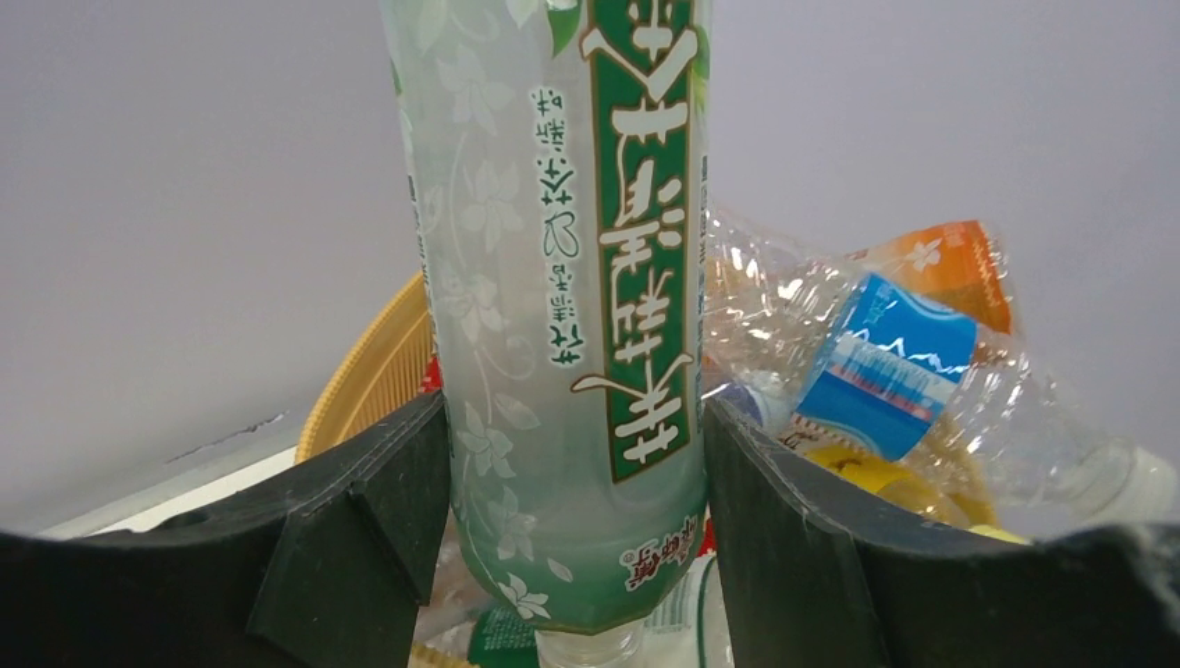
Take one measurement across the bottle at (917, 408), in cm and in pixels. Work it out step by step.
Actual size: about 5.5 cm
Edge pixels: (892, 461), (962, 316)
Apparent size = sqrt((962 - 892)^2 + (461 - 316)^2) = 161 px
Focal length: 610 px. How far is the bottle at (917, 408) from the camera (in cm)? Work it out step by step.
Distance from the camera = focal length * actual size / apparent size = 610 * 5.5 / 161 = 20.8 cm
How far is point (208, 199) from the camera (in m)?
0.42
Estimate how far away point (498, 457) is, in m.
0.12
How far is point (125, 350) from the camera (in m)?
0.43
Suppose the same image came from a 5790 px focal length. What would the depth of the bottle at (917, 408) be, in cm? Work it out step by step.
Distance from the camera = focal length * actual size / apparent size = 5790 * 5.5 / 161 = 197.8 cm
